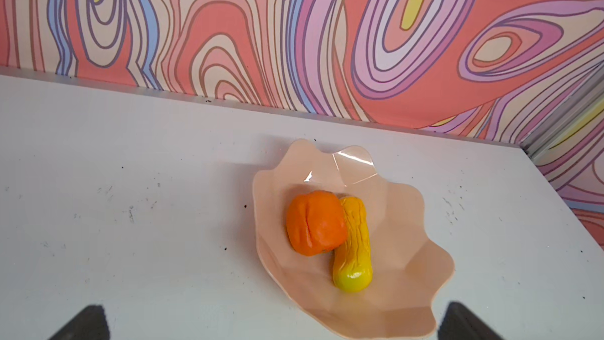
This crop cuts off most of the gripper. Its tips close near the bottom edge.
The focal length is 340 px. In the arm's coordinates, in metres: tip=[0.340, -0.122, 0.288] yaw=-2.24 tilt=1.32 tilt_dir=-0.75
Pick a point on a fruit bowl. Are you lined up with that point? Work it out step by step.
Fruit bowl: pixel (390, 310)
Where the gripper would land if it went straight down: below the image
Gap right in the image ≈ 0.219 m
Gap up in the image ≈ 0.121 m
Image right, in the arm's axes = (cos(yaw), sin(yaw)) = (cos(-2.24), sin(-2.24)) = (-0.620, -0.784)
Image up, in the arm's axes = (-sin(yaw), cos(yaw)) = (0.784, -0.620)
Move = gap right × image right + gap up × image up = 0.219 × (-0.620, -0.784) + 0.121 × (0.784, -0.620) = (-0.041, -0.247) m
Target = tip + move = (0.340, -0.122) + (-0.041, -0.247) = (0.299, -0.369) m
Length of the move = √((-0.041)² + (-0.247)²) = 0.250 m
Lined up (within 0.02 m)? 0.250 ≥ 0.02, so no
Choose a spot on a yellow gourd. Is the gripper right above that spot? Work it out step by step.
Yellow gourd: pixel (353, 254)
Where the gripper would land if it went straight down: below the image
Gap right in the image ≈ 0.176 m
Gap up in the image ≈ 0.170 m
Image right, in the arm's axes = (cos(yaw), sin(yaw)) = (cos(-2.24), sin(-2.24)) = (-0.620, -0.784)
Image up, in the arm's axes = (-sin(yaw), cos(yaw)) = (0.784, -0.620)
Move = gap right × image right + gap up × image up = 0.176 × (-0.620, -0.784) + 0.170 × (0.784, -0.620) = (0.024, -0.243) m
Target = tip + move = (0.340, -0.122) + (0.024, -0.243) = (0.364, -0.365) m
Length of the move = √(0.024² + (-0.243)²) = 0.244 m
Lined up (within 0.02 m)? 0.244 ≥ 0.02, so no
